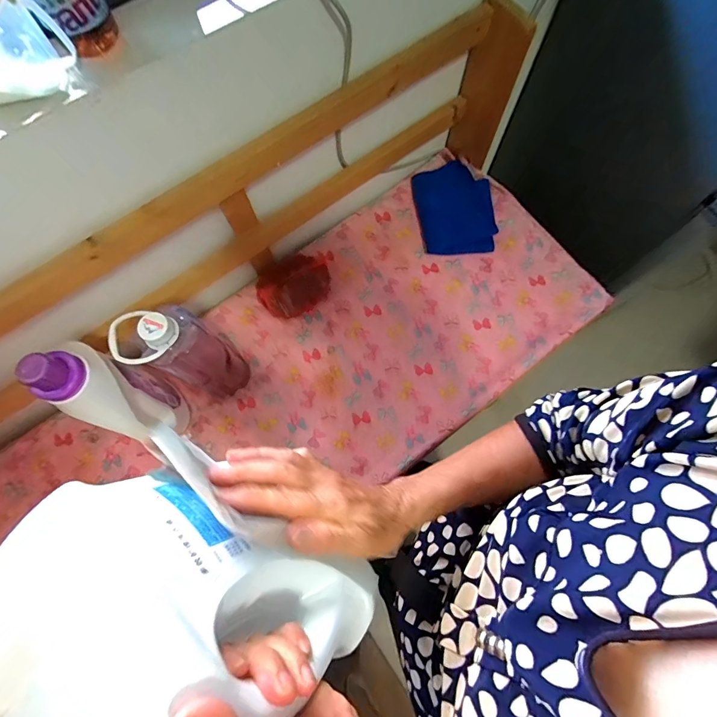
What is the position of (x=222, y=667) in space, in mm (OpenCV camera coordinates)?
(-65, 148, 189)

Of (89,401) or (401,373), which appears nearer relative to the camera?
(89,401)

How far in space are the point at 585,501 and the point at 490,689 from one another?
133 millimetres

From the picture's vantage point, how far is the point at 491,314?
806 millimetres

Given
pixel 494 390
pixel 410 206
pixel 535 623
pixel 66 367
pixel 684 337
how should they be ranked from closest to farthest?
pixel 535 623 → pixel 66 367 → pixel 494 390 → pixel 410 206 → pixel 684 337

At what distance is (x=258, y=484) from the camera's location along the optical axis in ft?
0.928

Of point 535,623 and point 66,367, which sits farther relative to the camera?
point 66,367

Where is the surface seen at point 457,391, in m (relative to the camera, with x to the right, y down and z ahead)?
(0.188, 0.062, 0.748)

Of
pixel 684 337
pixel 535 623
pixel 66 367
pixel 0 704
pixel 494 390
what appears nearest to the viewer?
pixel 0 704

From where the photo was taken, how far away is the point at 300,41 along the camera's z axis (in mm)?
549

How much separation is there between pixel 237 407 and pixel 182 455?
0.521m

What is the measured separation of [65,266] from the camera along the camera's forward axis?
1.676ft

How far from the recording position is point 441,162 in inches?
33.94

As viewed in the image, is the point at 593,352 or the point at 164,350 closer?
the point at 164,350

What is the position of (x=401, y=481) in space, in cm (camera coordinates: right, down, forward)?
(3.9, 11.0, 35.3)

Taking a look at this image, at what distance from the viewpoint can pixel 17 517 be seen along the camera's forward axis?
0.713 m

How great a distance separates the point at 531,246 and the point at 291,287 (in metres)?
0.504

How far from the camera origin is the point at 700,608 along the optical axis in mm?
164

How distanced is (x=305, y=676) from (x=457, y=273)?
0.734 m

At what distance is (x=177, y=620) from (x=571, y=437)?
30.9 cm

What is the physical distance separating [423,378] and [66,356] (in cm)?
56.3

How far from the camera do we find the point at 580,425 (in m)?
0.325

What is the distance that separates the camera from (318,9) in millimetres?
493
